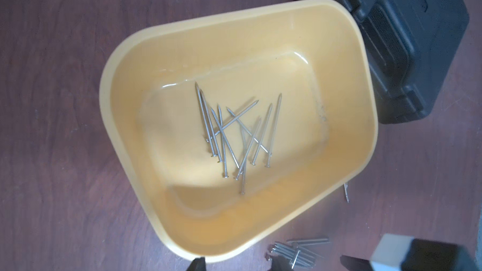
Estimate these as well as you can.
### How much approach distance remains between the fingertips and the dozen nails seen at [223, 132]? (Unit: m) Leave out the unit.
0.127

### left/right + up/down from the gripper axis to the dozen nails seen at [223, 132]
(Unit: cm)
1.8 left, 2.5 up

